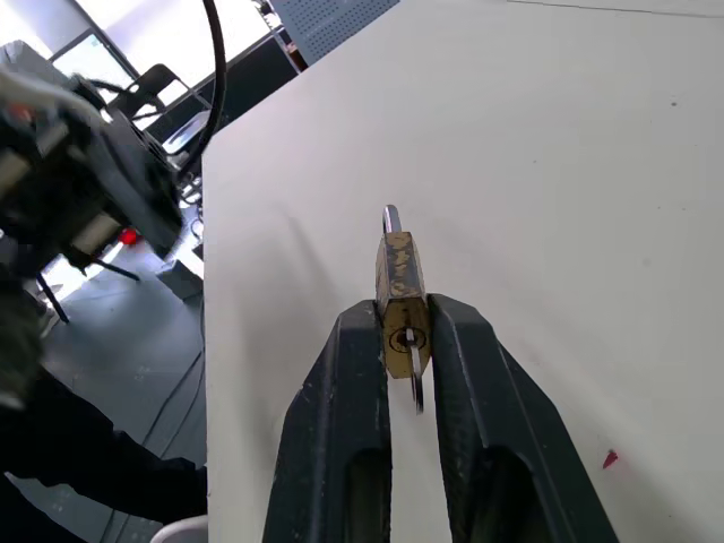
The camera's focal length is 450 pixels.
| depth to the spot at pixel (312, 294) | 28.2 centimetres. |
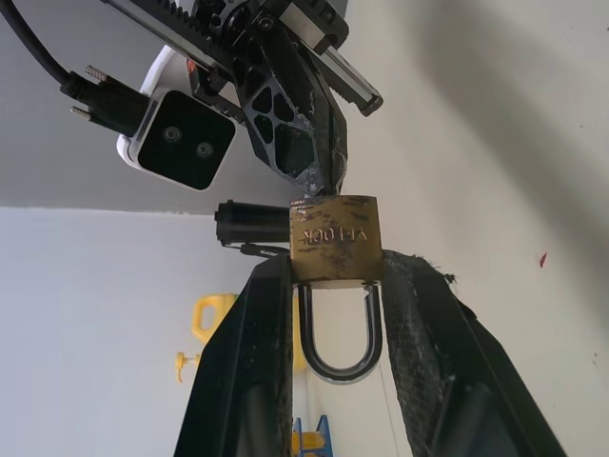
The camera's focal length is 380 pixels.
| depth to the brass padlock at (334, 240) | 9.5 centimetres. |
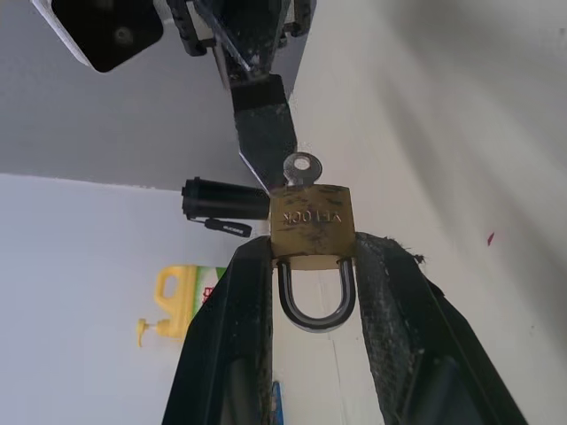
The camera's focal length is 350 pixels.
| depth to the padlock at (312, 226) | 9.5 centimetres. |
